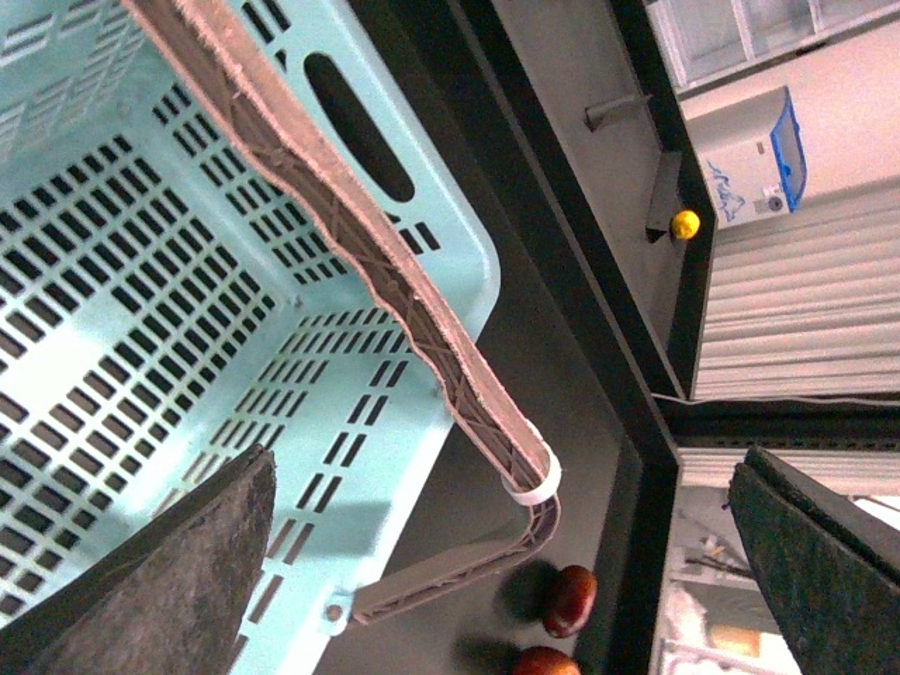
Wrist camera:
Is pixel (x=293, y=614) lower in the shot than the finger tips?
yes
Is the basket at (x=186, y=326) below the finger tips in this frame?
no
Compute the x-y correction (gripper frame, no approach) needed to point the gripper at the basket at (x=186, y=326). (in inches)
left by 8.0 and down by 5.0
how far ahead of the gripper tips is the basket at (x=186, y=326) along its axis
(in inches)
11.4
